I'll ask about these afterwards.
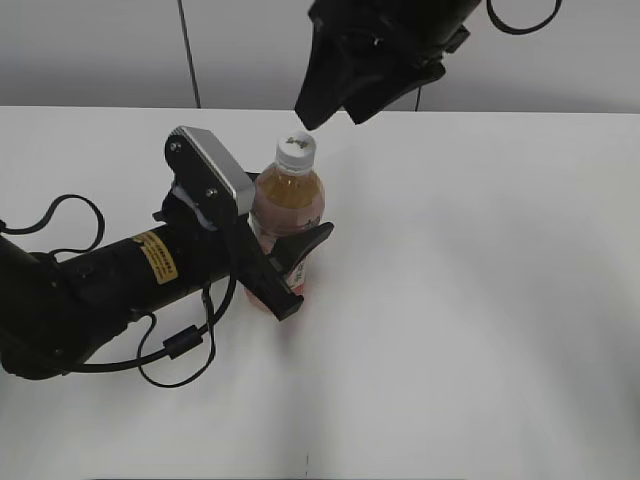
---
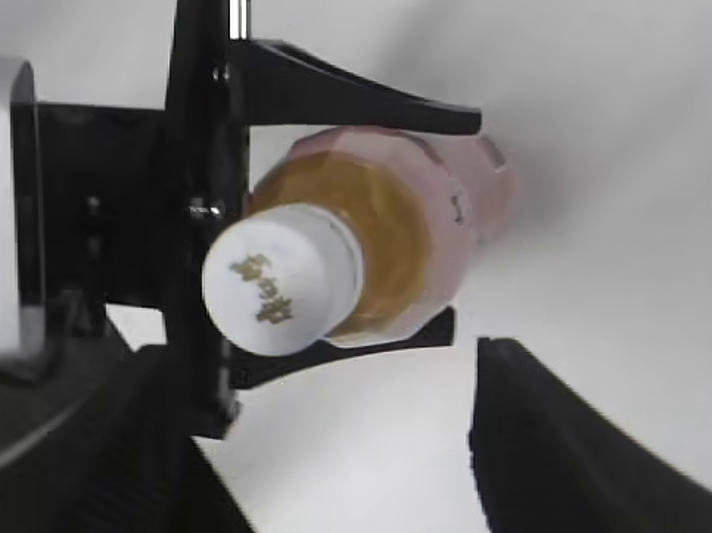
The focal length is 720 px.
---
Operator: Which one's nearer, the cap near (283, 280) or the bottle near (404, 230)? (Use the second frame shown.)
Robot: The cap.
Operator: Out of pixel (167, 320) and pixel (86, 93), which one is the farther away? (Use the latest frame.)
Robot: Pixel (86, 93).
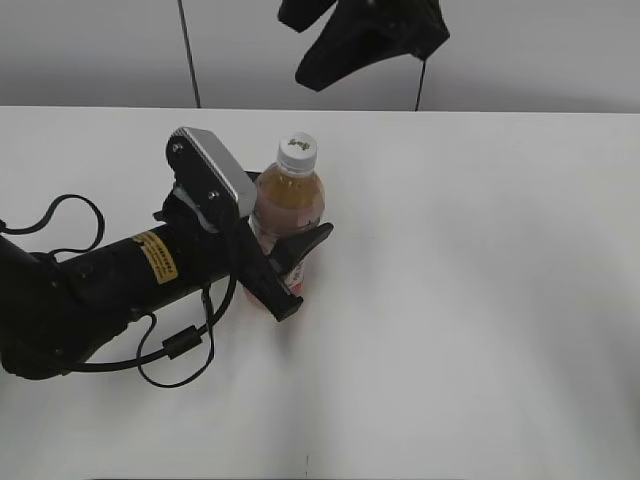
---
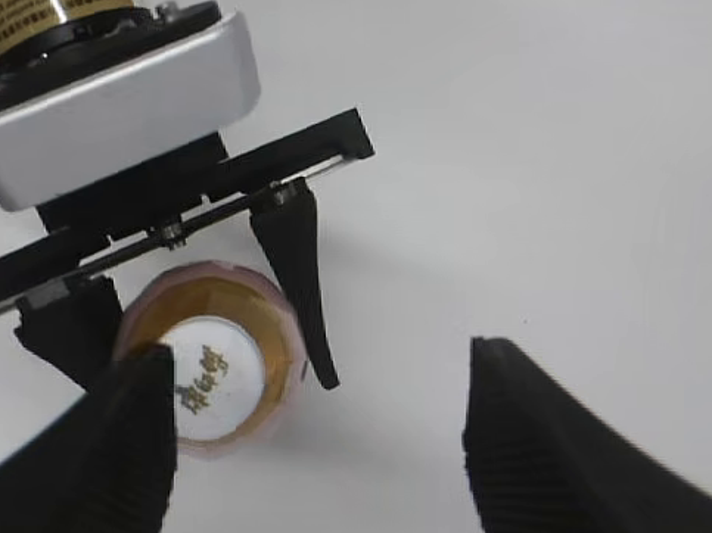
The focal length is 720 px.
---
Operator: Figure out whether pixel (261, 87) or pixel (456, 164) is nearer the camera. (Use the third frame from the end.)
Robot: Pixel (261, 87).
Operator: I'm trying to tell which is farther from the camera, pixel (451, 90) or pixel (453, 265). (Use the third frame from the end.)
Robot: Pixel (451, 90).
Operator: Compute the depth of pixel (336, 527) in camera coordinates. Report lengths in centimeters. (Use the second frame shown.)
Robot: 36.8 cm.
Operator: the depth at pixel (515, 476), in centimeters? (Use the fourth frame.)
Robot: 9.9 cm.
